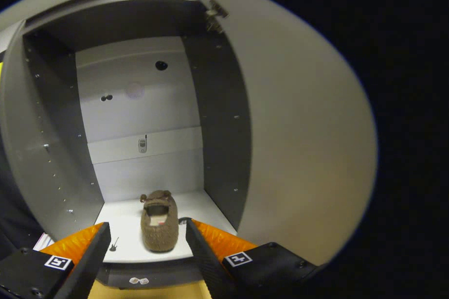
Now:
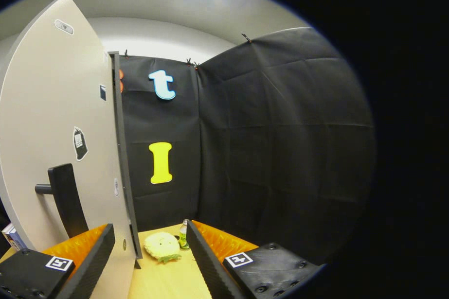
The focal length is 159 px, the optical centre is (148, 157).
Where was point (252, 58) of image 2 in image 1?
out of view
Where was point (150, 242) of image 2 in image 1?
hidden
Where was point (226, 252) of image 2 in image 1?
on the gripper
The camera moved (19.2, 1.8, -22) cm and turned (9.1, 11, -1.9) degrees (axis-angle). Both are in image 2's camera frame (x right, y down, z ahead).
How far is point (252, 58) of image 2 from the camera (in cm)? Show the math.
In image 1: out of view, so can't triangulate
Depth ≈ 54.2 cm
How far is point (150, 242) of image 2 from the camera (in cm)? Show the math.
In image 1: hidden, so can't triangulate
Depth ≈ 61.5 cm
